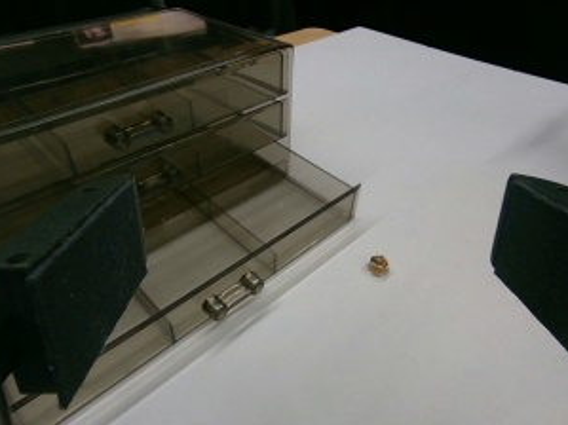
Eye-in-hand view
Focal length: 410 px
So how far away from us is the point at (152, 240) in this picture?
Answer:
10.8 inches
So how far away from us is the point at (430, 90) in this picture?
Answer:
18.8 inches
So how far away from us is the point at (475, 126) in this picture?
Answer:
16.2 inches
